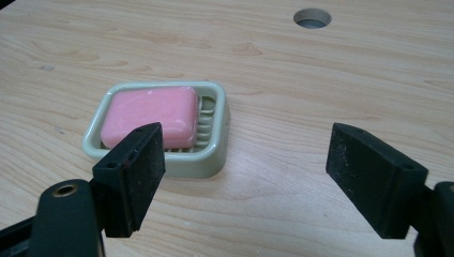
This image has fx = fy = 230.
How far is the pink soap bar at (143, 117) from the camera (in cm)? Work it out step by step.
True size ≈ 7.8 cm
Edges: (105, 117), (196, 117)
Size in pixels = 196 − 105 = 91 px
Distance = focal length × true size ÷ size in pixels = 230 × 7.8 ÷ 91 = 19.7 cm
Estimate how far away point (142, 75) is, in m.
0.286
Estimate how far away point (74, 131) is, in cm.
24.8
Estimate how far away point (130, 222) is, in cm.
7.0
